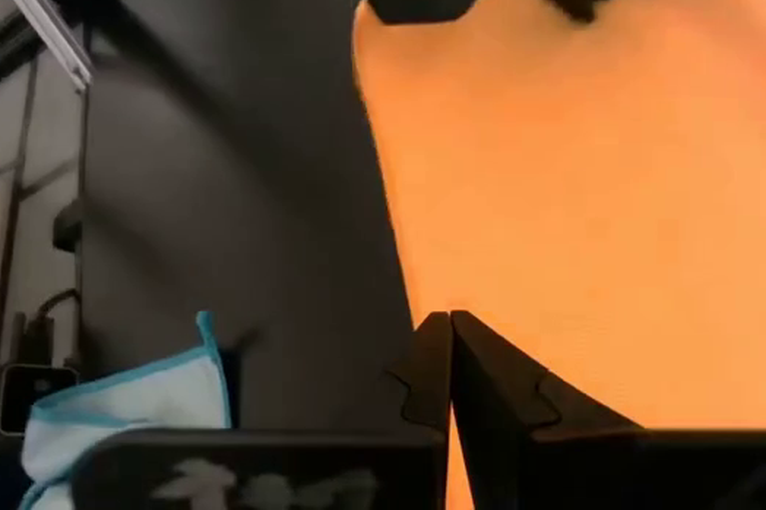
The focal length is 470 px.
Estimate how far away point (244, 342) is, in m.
0.270
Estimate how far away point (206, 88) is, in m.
0.364
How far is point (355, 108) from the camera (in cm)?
29.5
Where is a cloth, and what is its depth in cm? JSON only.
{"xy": [167, 393], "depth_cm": 27.5}
